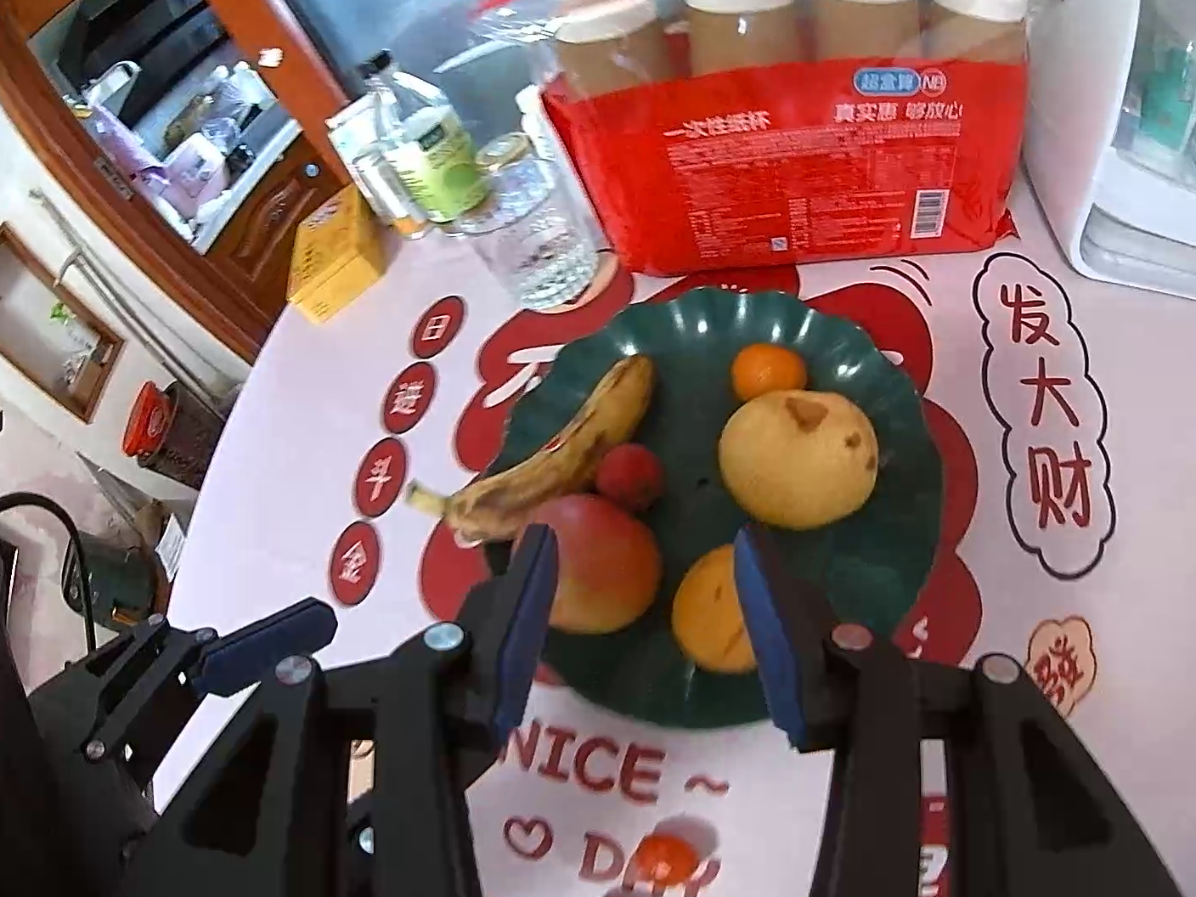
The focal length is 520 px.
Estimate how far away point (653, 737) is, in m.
0.22
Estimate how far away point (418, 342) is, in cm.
40.2
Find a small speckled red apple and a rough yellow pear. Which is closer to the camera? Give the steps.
Small speckled red apple: at (631, 478), depth ~ 24.9 cm
Rough yellow pear: at (796, 455), depth ~ 20.6 cm
Compare the depths: 20.6 < 24.9
Answer: rough yellow pear
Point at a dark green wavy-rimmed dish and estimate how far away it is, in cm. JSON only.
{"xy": [871, 559], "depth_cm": 22.0}
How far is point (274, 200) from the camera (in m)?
1.07
